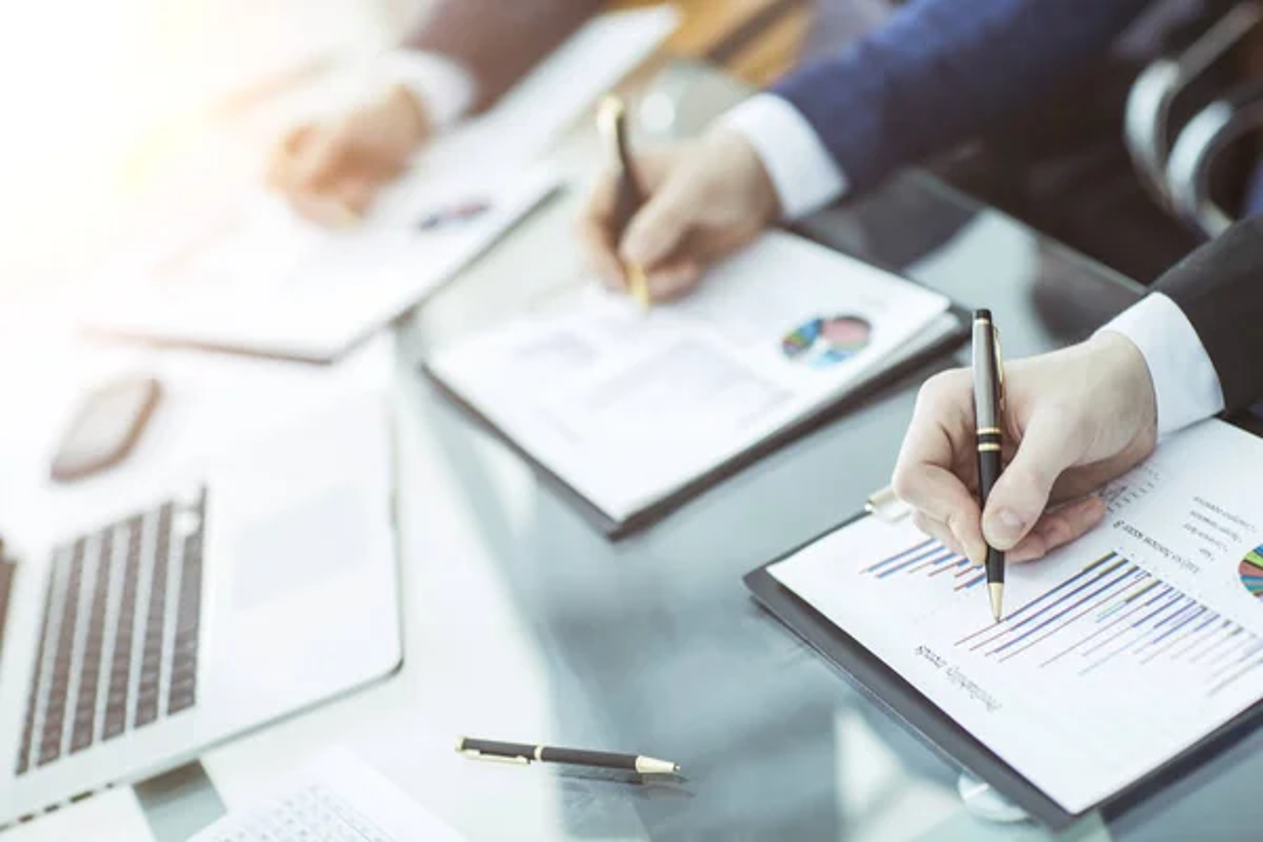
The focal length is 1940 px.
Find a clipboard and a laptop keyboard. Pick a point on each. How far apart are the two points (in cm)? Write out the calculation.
Clipboard: pixel (727, 466), depth: about 109.6 cm
Laptop keyboard: pixel (116, 632), depth: about 114.0 cm
Gap in the image plane: about 37.0 cm
Depth gap = 114.0 - 109.6 = 4.4 cm
Distance = sqrt(gap in the image plane^2 + depth gap^2) = sqrt(37.0^2 + 4.4^2) = 37.3 cm
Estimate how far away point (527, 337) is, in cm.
127.6
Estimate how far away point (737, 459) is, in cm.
109.7
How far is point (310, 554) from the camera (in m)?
1.149
